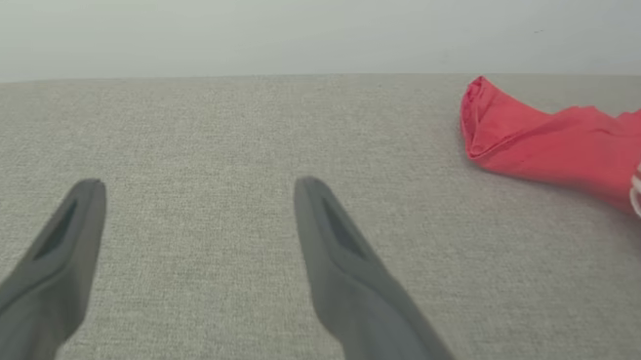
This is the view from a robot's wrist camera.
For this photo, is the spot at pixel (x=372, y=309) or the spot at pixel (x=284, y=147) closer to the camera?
The spot at pixel (x=372, y=309).
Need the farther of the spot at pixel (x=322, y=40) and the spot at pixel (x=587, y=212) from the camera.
The spot at pixel (x=322, y=40).
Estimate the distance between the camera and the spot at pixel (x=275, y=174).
12.3 in.
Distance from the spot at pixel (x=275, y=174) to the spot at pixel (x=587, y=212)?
7.0 in.
